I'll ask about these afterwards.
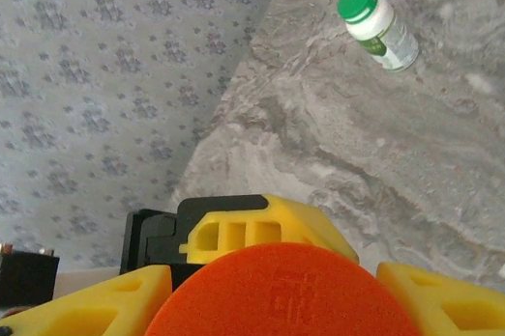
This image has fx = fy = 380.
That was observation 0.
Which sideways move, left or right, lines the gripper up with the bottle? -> Right.
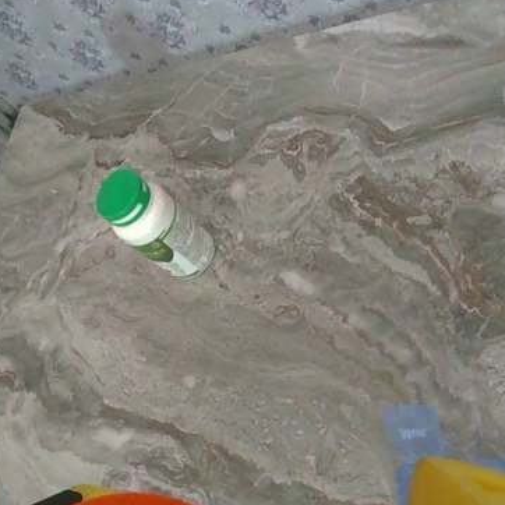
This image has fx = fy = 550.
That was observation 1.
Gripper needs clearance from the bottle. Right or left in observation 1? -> Right.
